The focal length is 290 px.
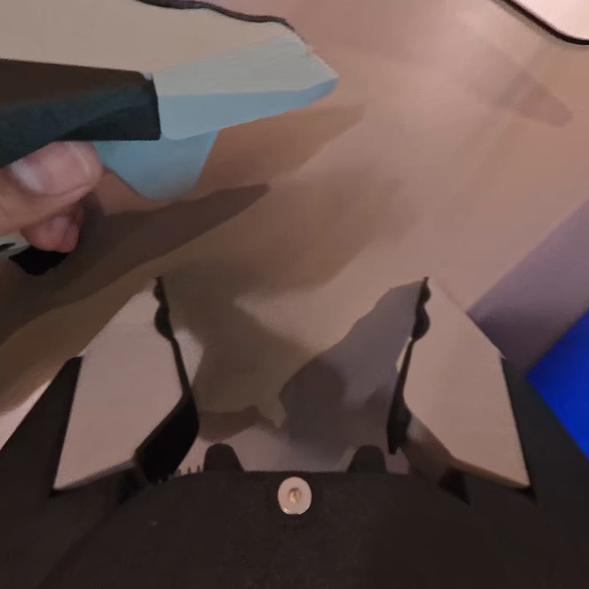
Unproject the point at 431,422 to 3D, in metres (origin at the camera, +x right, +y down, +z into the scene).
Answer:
(0.032, 0.029, 0.065)

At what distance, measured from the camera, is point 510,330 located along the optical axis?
143 mm

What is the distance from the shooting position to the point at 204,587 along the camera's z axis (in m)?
0.039

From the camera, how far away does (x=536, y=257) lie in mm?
151

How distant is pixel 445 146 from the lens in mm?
165

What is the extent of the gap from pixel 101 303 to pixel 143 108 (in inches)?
4.44

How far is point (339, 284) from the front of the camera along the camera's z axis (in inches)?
5.79

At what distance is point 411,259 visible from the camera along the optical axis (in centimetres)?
15.0

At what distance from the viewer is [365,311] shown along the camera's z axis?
144 mm

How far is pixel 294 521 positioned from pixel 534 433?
0.185ft

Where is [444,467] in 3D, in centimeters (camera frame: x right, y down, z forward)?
(3.2, 3.6, 6.0)

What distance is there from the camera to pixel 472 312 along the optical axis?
0.145 m

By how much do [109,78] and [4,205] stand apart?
0.145ft

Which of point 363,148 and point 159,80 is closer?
point 159,80

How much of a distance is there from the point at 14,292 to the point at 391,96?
231 millimetres

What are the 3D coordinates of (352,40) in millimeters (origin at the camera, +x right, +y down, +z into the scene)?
(37, -158, 180)

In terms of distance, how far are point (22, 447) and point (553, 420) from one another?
11.7 cm

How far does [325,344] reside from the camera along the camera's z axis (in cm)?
14.0

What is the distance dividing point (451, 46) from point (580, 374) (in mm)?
198
